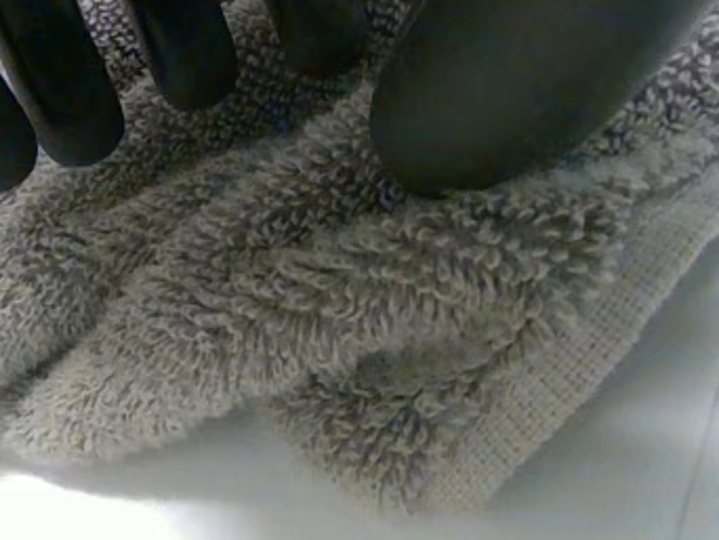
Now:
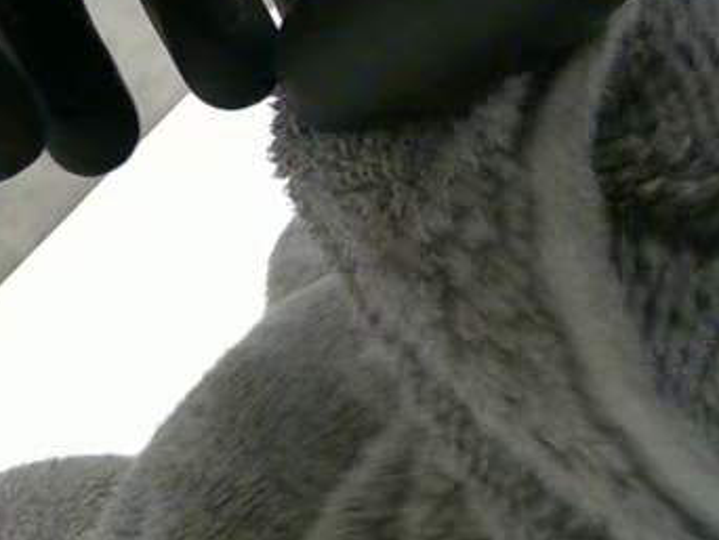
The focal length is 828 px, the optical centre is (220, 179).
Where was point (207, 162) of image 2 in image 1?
hidden
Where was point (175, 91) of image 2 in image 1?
hidden
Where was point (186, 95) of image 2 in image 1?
hidden
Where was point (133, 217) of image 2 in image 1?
out of view
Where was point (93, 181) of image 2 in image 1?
out of view
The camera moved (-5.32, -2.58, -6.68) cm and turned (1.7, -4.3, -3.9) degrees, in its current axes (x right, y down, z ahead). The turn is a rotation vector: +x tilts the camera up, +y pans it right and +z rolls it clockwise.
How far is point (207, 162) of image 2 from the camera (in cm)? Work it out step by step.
Match in image 1: hidden, so can't triangulate
Depth ≈ 54.1 cm
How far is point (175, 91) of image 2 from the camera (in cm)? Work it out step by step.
Match in image 1: hidden, so can't triangulate
Depth ≈ 71.8 cm
